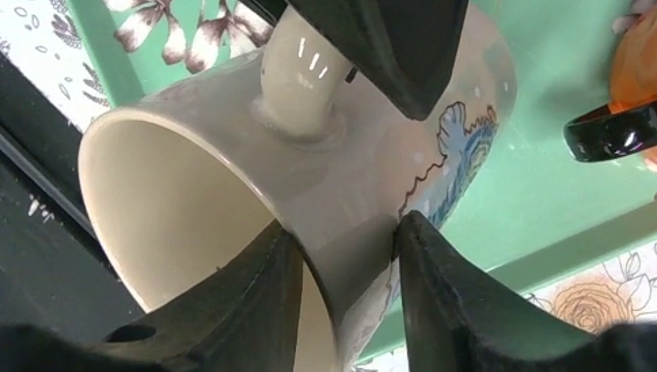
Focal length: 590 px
**Depth ordering question: the point at 311,207 in front of the point at 547,23 relative to the camera? (yes/no)**
Yes

**Work out how far the point at 283,310 is from the camera's viewpoint. [centimetres]**
9.9

**depth of the point at 190,40
[centimetres]**
28.0

**If you measured straight from the point at 283,310 to the point at 490,7 with a ruler, what would you get? [centimetres]**
21.1

**What's the range from the camera to the point at 490,7? [centimetres]**
26.4

**Is the point at 352,234 or is the point at 606,213 the farther one from the camera?**
point at 606,213

**Next, the distance between the point at 311,207 and the point at 606,213. [centimetres]**
19.5

